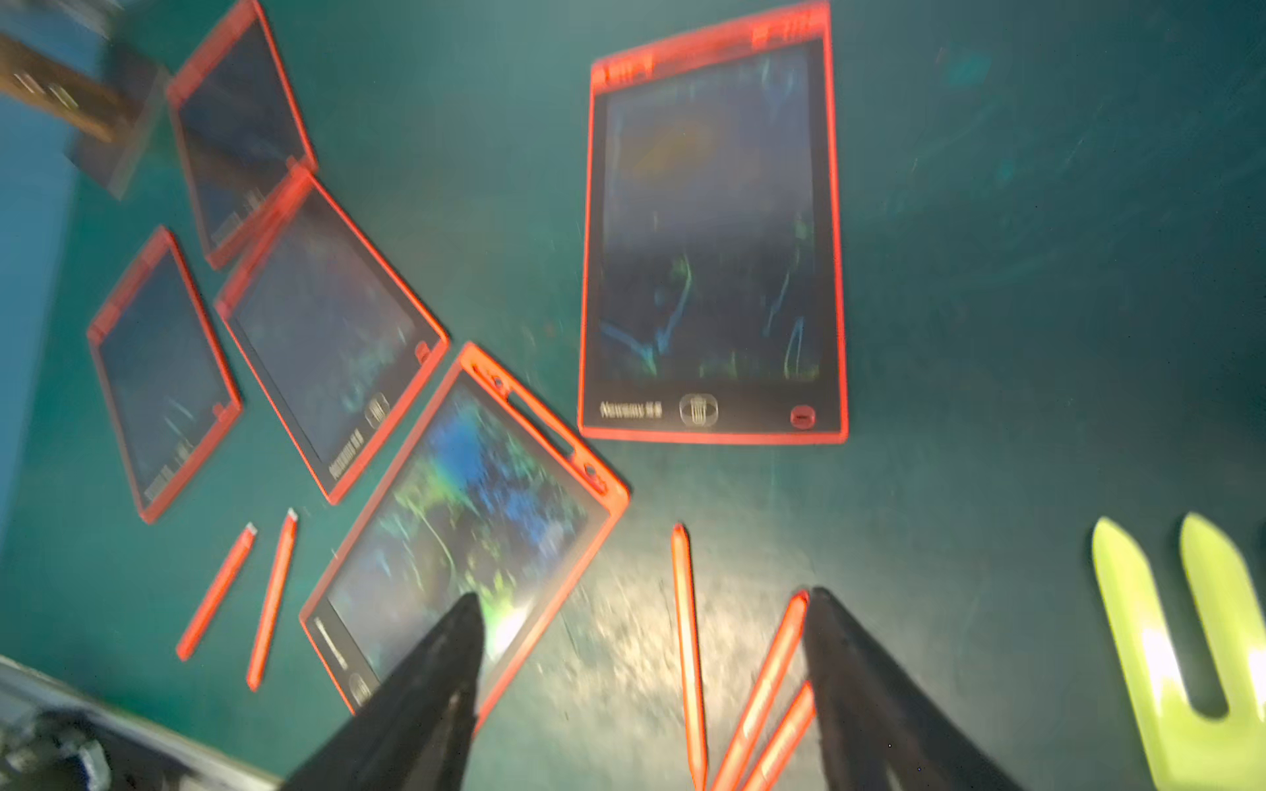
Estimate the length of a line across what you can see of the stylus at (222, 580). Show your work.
Real size: about 12.1 cm
Endpoints: (179, 658), (253, 527)
Size in pixels = sqrt((253 - 179)^2 + (658 - 527)^2) = 150 px
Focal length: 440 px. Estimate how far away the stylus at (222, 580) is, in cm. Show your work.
Depth = focal length * real size / size in pixels = 440 * 12.1 / 150 = 35.5 cm
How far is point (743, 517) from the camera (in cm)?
22.9
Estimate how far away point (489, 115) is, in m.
0.323
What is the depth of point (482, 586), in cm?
27.4
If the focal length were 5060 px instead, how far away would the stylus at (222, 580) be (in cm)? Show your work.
Depth = focal length * real size / size in pixels = 5060 * 12.1 / 150 = 408.2 cm
